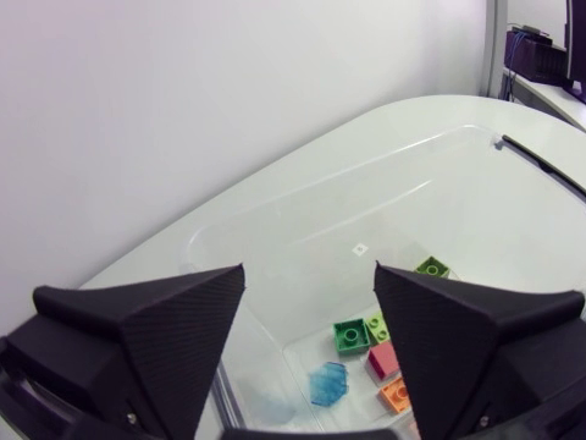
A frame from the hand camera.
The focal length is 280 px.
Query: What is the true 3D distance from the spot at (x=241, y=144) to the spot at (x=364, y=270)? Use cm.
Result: 34.0 centimeters.
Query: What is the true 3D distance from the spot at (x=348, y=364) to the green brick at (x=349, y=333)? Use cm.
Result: 3.5 centimeters.
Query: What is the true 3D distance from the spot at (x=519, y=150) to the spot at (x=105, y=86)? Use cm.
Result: 48.2 centimeters.
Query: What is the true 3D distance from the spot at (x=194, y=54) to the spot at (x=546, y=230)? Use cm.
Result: 49.1 centimeters.
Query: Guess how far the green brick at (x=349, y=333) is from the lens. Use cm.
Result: 26.0 centimeters.
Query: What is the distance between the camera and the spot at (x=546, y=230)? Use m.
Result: 0.167 meters.
